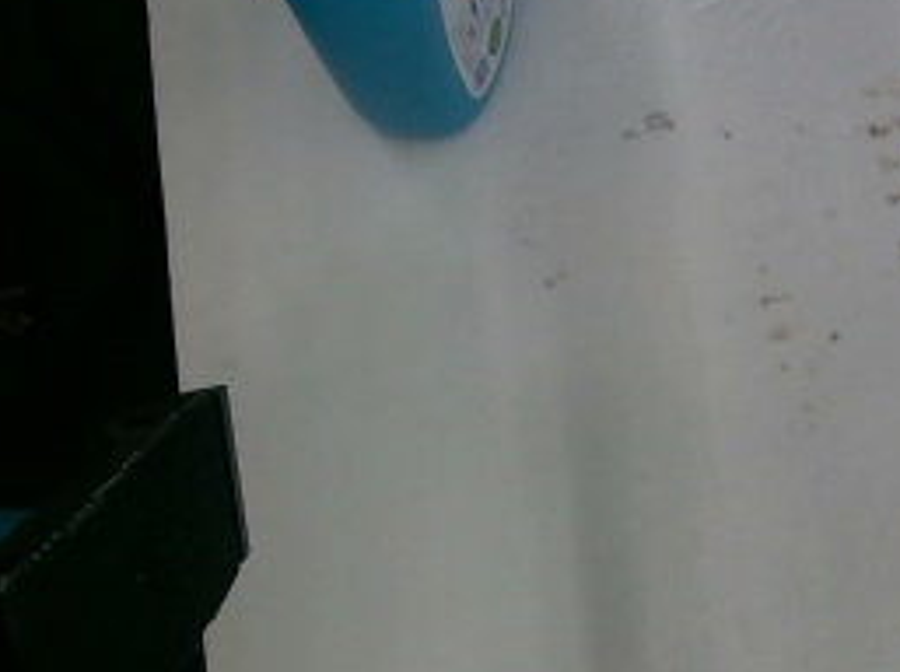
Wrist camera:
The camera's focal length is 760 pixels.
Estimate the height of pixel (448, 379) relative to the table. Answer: About 0.0 inches.
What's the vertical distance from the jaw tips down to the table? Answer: About 4.4 inches.
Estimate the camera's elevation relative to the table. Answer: About 8.8 inches.
